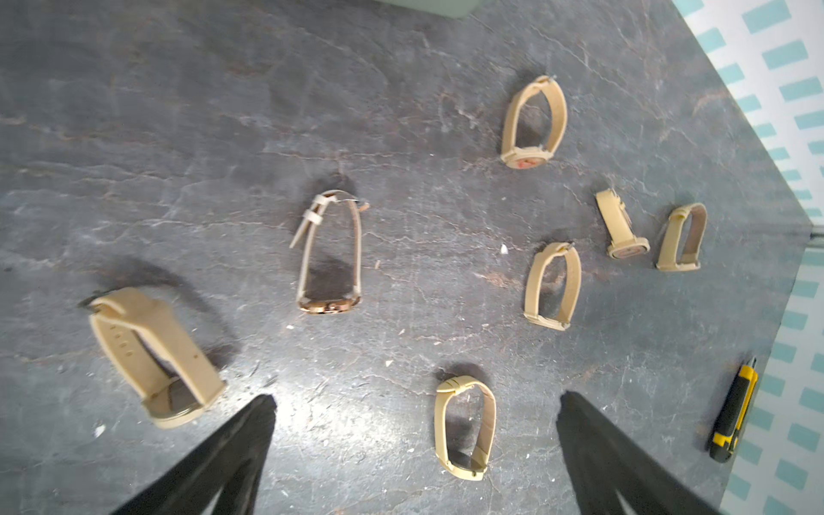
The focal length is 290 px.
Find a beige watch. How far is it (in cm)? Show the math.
Pixel: (130, 317)
Edge pixels: (112, 292), (198, 416)
Apparent size = √((198 − 112)² + (416 − 292)²) = 151 px
Real size ≈ 7.1 cm
Depth = focal length × real size / apparent size = 290 × 7.1 / 151 = 13.6 cm
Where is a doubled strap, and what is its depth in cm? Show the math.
Pixel: (336, 195)
Edge pixels: (325, 191), (325, 313)
Apparent size = 313 − 191 = 122 px
Real size ≈ 7.1 cm
Depth = focal length × real size / apparent size = 290 × 7.1 / 122 = 16.9 cm
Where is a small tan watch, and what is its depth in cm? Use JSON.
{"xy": [453, 387], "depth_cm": 25.2}
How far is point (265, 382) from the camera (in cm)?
17.7
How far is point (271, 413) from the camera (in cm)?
10.0
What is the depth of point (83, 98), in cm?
10.6
